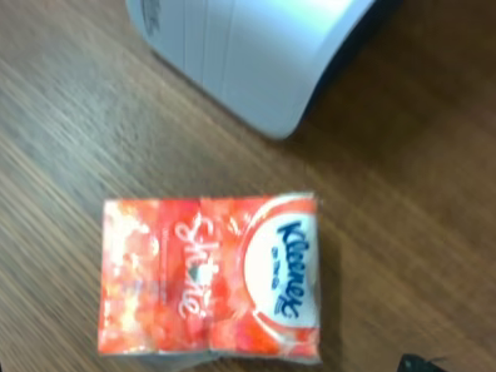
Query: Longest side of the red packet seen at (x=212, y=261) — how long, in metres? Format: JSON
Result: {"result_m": 0.069}
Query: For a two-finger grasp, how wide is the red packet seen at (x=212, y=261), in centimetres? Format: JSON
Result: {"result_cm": 4.8}
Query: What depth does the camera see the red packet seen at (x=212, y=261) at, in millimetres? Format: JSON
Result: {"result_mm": 130}
